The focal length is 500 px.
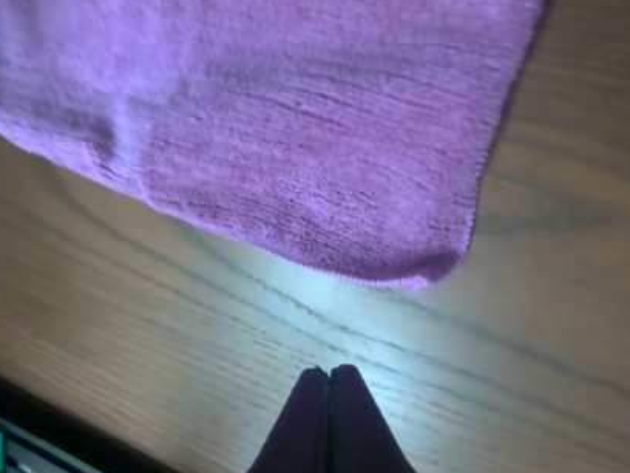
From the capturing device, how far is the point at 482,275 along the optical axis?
20.4 cm

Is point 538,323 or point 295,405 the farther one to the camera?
point 538,323

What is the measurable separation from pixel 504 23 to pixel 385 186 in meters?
0.076

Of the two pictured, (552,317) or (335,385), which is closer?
(335,385)

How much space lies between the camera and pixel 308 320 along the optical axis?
243 mm

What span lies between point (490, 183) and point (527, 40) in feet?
0.176

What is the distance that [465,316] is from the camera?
0.211m

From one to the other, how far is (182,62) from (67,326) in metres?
0.181

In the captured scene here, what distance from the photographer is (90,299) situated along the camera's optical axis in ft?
0.982

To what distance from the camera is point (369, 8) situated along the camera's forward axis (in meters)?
0.200

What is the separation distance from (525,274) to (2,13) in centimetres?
30.6

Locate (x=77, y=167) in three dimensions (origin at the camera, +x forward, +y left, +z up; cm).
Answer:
(26.3, 12.4, 3.6)

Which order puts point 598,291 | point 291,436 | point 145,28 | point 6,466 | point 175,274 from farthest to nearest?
point 6,466 > point 175,274 > point 145,28 > point 598,291 > point 291,436

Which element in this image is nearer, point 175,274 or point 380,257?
point 380,257

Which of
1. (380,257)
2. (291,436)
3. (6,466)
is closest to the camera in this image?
(291,436)

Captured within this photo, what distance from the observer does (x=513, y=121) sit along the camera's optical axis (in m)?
0.188

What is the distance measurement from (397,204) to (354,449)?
0.156 m

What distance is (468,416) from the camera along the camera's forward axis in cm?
22.0

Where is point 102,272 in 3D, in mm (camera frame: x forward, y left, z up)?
(291, 122, -21)

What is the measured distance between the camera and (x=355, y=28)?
20.4cm

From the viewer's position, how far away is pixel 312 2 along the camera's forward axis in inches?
8.24

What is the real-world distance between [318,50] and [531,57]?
8.5cm

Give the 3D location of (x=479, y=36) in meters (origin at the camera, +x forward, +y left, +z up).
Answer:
(0.181, -0.061, 0.074)
